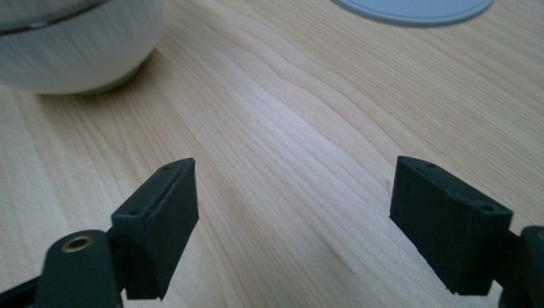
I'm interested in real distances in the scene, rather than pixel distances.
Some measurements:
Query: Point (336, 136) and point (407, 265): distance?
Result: 0.075m
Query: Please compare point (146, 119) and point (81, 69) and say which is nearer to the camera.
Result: Point (81, 69)
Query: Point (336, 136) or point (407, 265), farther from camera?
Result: Point (336, 136)
